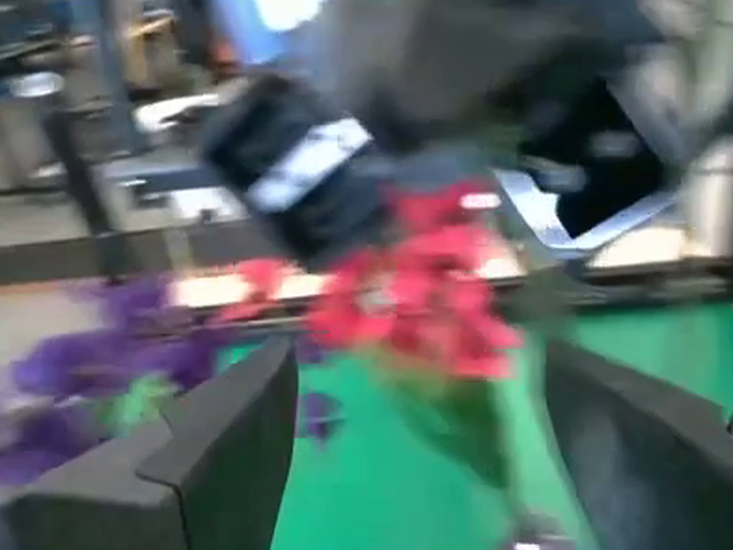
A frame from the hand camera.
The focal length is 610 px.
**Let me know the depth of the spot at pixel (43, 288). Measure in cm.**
About 287.1 cm.

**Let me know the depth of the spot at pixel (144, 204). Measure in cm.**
About 110.6 cm.

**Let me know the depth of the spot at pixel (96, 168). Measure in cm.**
About 233.6 cm.

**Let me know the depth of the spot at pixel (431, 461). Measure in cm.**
About 55.0 cm.

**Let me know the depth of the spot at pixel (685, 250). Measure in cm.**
About 72.7 cm.

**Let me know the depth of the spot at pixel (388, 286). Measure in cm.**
About 24.3 cm.

